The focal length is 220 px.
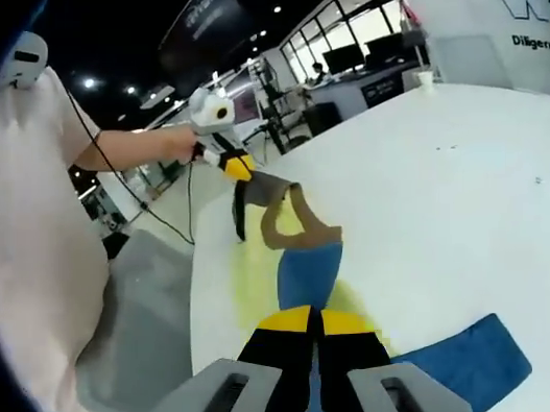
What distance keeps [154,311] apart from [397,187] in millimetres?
485

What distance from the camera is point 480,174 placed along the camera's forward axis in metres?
0.240

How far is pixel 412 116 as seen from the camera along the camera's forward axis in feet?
1.763

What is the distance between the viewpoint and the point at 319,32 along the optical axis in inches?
159.14

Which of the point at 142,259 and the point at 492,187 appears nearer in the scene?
the point at 492,187

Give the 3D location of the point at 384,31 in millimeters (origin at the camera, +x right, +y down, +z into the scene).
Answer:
(1688, -2995, 2526)

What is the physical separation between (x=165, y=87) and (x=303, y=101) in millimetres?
3376

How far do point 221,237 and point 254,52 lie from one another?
6.685 metres

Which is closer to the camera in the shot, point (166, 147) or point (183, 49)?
point (166, 147)

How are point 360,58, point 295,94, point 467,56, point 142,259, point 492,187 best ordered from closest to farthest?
1. point 492,187
2. point 142,259
3. point 467,56
4. point 360,58
5. point 295,94

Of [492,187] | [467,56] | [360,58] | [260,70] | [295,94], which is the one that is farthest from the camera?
[295,94]

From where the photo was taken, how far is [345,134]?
0.661 m

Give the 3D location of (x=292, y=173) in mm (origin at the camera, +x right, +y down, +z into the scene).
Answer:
(48, -88, 600)

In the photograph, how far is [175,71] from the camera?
87.7 centimetres

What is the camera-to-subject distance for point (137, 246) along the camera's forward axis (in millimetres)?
421

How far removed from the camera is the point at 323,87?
7.883 feet

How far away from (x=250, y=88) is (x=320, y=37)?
504.7cm

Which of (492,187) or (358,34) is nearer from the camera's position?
(492,187)

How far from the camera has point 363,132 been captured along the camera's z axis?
23.52 inches

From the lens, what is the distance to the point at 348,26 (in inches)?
125.27

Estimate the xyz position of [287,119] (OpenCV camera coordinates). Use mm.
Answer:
(217, -1779, 4308)

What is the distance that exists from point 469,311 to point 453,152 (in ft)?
1.065

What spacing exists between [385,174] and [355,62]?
292.1 centimetres
